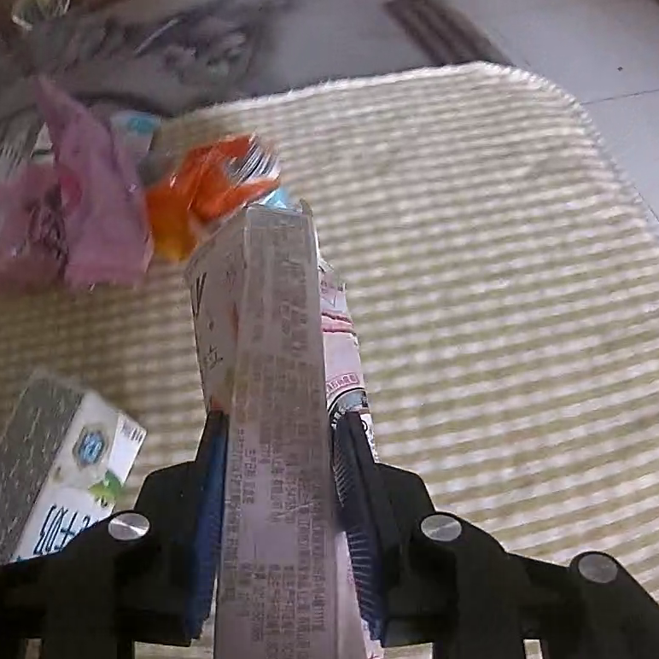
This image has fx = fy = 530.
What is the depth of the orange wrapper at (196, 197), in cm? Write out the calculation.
Actual span: about 7.1 cm
Opposite edges: (150, 235), (261, 147)
Span in the image = sqrt((261 - 150)^2 + (235 - 147)^2) = 142 px
Distance from the camera = focal length * actual span / span in the image = 530 * 7.1 / 142 = 26.5 cm
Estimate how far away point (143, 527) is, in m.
0.08
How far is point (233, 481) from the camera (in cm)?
10.5
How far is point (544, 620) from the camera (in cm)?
6.3
